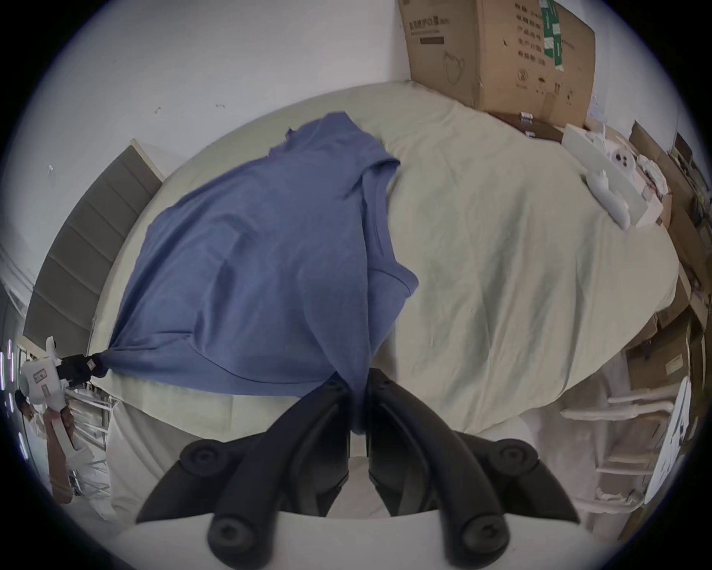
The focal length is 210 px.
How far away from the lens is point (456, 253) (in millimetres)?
188

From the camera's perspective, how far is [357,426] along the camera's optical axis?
88 millimetres

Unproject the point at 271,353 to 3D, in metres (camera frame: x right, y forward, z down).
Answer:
(-0.071, 0.162, 0.057)

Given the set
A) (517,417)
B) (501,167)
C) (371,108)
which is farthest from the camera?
(371,108)

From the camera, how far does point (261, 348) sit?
165 mm

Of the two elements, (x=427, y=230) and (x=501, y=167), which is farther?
(x=501, y=167)

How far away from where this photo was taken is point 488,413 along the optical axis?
0.401 feet

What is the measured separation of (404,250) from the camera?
7.95 inches

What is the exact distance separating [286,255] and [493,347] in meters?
0.217

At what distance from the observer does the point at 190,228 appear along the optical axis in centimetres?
31.0

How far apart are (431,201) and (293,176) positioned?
21.5 cm

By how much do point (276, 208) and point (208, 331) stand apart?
18.3 cm

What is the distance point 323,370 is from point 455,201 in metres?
0.230

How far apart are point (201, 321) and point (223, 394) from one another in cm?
8.2

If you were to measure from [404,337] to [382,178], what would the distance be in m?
0.208

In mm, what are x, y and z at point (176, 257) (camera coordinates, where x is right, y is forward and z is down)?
(-319, 283, -50)

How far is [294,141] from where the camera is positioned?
37.2 centimetres

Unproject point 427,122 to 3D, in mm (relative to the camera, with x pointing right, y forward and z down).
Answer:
(152, 341, -343)

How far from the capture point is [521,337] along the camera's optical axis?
0.139 metres

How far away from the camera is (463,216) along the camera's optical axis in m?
0.208

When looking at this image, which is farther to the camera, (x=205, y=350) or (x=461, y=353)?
(x=205, y=350)

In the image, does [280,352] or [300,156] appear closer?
[280,352]

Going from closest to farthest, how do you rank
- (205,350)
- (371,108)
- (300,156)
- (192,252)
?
(205,350) < (192,252) < (300,156) < (371,108)
